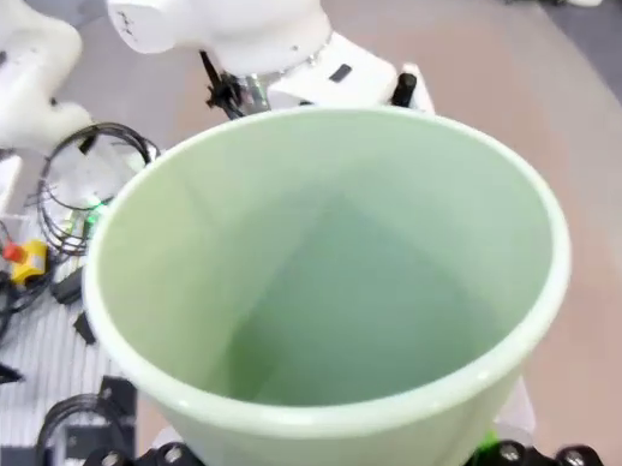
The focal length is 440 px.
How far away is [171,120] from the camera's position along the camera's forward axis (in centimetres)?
222.4

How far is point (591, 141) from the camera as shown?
1.609 meters

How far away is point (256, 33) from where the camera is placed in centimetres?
26.3

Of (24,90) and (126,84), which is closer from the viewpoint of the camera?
(24,90)

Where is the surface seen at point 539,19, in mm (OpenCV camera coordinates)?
(1331, -1301, 2132)

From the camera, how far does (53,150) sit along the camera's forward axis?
638 millimetres

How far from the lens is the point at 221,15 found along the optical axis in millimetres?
253

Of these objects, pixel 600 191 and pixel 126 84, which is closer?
pixel 600 191

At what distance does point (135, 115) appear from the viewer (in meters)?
2.335

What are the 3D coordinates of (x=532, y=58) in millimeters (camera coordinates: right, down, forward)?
(1134, -933, 1943)

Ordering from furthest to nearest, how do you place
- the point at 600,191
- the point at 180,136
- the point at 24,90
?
the point at 600,191 → the point at 180,136 → the point at 24,90

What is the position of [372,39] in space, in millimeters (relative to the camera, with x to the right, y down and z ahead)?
(111, -365, 757)

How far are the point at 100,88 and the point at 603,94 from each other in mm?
3023

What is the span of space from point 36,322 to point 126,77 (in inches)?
92.06

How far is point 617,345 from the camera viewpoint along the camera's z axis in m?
0.383

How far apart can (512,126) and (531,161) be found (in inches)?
2.80

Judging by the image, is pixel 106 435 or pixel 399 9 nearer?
pixel 106 435

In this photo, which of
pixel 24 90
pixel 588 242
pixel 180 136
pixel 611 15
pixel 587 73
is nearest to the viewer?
pixel 588 242

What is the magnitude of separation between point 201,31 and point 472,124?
0.447 metres

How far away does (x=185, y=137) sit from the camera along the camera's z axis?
27.58 inches

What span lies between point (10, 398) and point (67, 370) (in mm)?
167

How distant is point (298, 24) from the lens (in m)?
0.269

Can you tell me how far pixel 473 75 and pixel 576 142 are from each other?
4.313 ft
